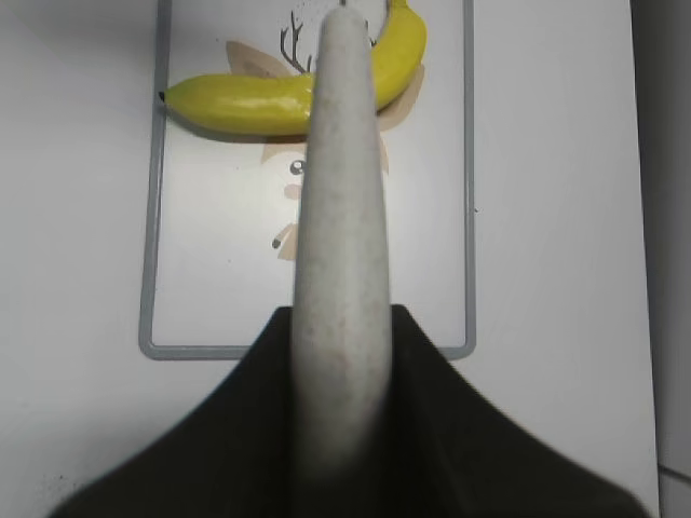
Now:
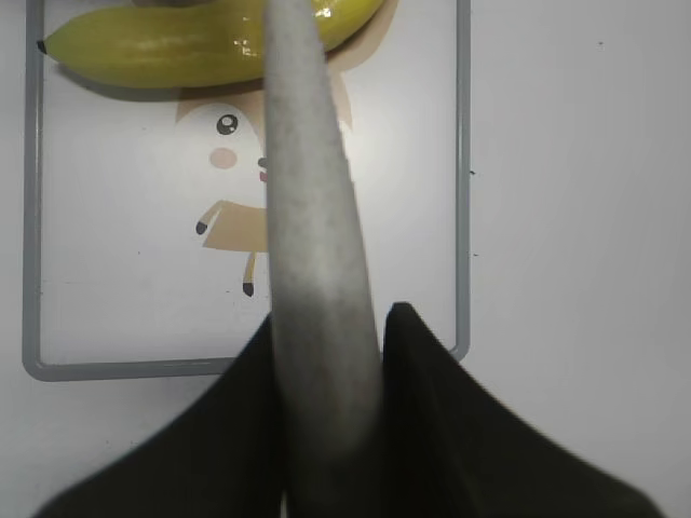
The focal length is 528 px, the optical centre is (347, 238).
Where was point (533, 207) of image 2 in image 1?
[522, 238]
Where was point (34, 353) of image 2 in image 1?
[147, 336]
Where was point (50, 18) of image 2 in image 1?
[171, 84]
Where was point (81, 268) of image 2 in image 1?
[185, 270]
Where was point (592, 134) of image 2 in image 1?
[565, 185]
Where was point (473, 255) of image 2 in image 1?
[477, 272]
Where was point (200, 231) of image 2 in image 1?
[275, 246]
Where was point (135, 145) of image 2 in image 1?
[230, 179]
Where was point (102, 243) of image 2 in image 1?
[201, 252]
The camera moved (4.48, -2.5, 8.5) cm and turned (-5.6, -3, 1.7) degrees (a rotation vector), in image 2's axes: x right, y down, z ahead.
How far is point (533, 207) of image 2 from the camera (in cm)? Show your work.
In image 1: (522, 238)
Lens distortion: small
Corrected for the turn = (522, 238) rotated by (5.6, 3, -1.7) degrees = (553, 180)
Shift in y = 180 − 207 = -27 px
Pixels from centre = 180 − 238 = -58 px
Depth = (focal length × move down − pixels from centre × move ahead) ÷ shift = (528 × (-2.5) − (-58) × 8.5) ÷ (-27) = (-1320 − (-493)) ÷ (-27) = -827 ÷ (-27) = 30.6 cm
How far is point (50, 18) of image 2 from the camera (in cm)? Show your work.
In image 1: (171, 84)
Lens distortion: small
Corrected for the turn = (171, 84) rotated by (5.6, 3, -1.7) degrees = (191, 34)
Shift in x = 191 − 50 = 141 px
Pixels from centre = 191 − 347 = -156 px
Depth = (focal length × move right − pixels from centre × move ahead) ÷ shift = (528 × 4.48 − (-156) × 8.5) ÷ 141 = (2365.44 − (-1326)) ÷ 141 = 3691.44 ÷ 141 = 26.2 cm
